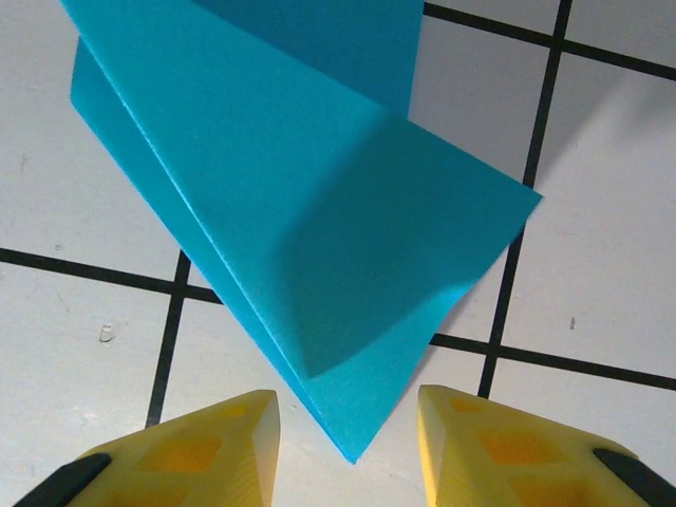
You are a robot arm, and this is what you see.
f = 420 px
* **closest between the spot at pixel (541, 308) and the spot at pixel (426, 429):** spot at pixel (426, 429)
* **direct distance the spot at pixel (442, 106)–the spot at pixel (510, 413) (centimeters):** 9
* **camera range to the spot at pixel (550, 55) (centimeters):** 13
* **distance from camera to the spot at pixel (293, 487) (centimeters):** 13
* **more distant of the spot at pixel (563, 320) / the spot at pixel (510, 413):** spot at pixel (563, 320)
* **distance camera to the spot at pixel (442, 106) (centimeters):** 13
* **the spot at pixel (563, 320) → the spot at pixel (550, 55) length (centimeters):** 9
